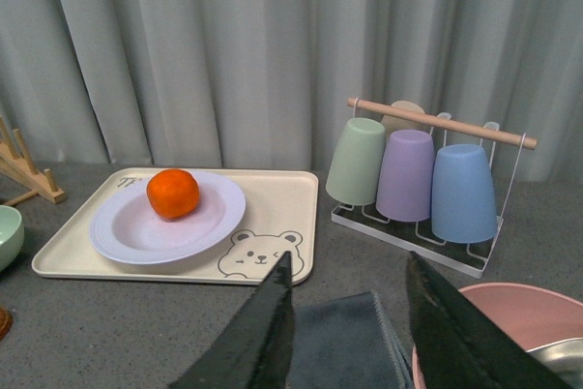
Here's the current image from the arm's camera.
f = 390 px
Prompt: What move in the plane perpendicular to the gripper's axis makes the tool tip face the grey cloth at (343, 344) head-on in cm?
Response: right: 2.7 / down: 28.9

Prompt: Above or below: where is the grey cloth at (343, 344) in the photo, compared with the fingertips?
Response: below

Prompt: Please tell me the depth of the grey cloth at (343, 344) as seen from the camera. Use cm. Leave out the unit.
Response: 40.6

